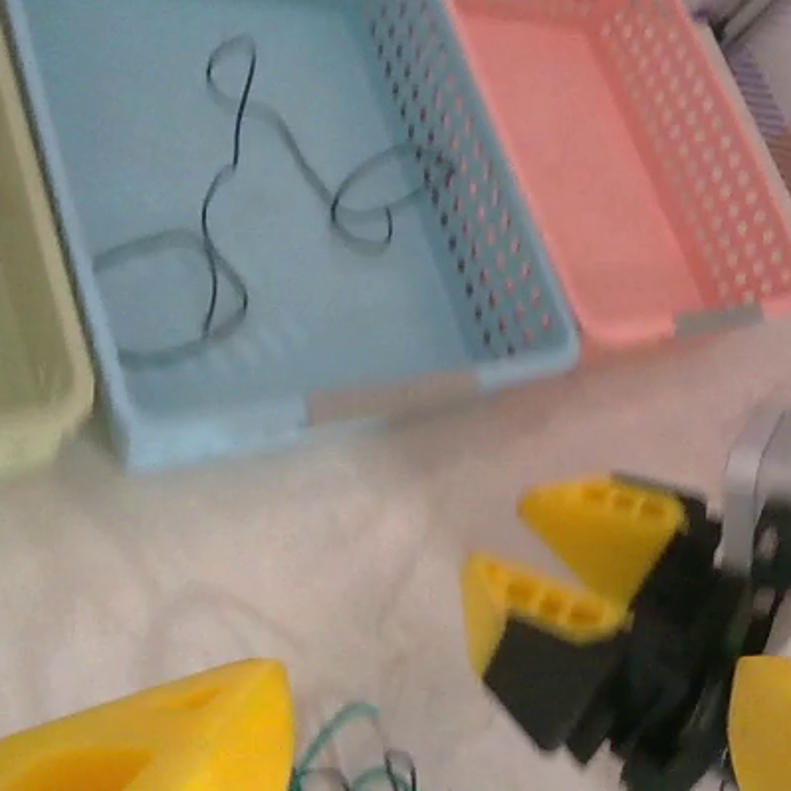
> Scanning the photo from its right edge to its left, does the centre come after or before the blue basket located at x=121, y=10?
before
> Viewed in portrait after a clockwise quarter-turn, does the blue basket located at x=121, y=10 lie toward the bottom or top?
top
